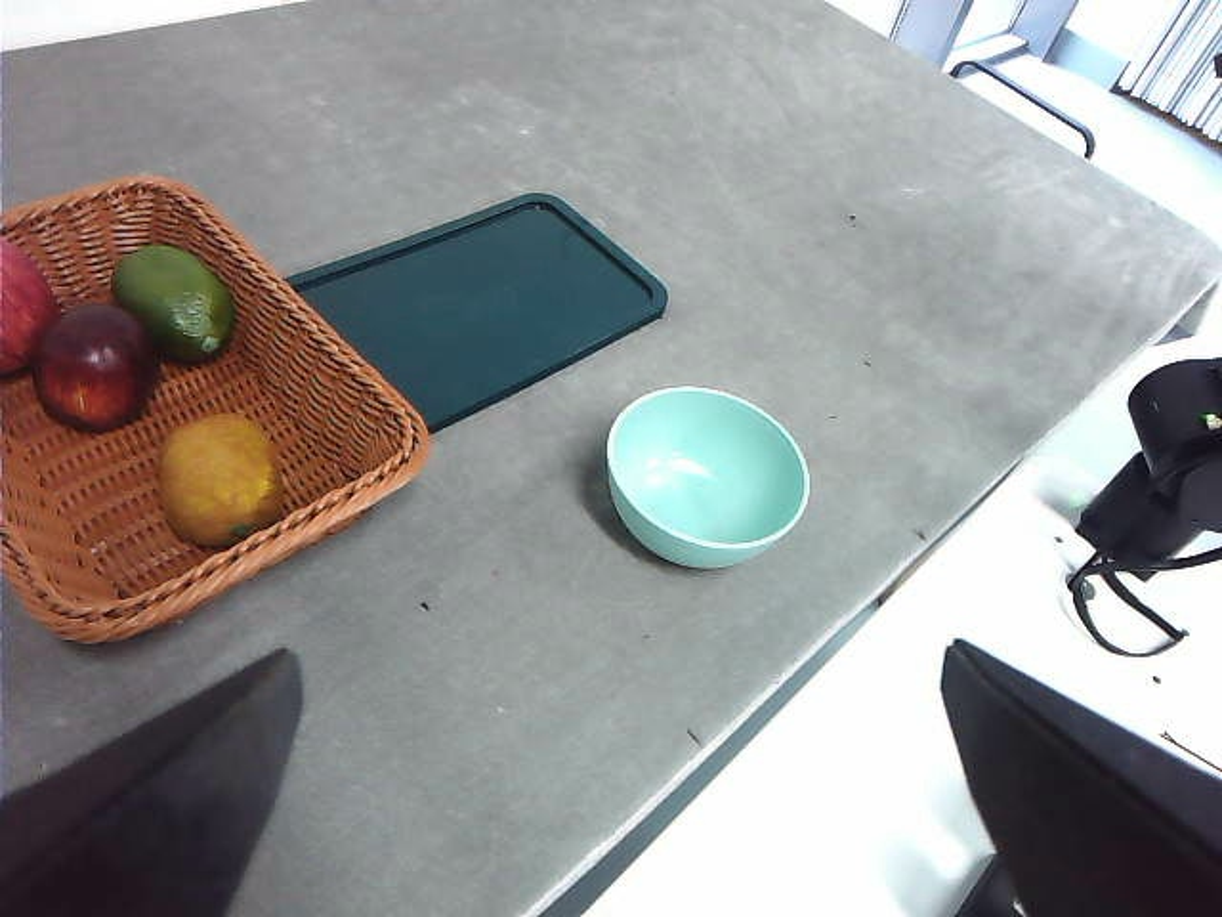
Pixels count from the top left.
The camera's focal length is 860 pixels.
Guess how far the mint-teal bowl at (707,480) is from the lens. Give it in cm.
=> About 54.5cm
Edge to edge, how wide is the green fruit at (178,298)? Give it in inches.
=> About 2.0in
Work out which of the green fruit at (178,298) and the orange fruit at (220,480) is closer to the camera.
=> The orange fruit
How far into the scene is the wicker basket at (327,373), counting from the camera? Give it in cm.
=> About 49.0cm
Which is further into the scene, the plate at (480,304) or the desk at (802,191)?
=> The desk
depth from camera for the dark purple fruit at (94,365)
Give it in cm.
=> About 45.0cm
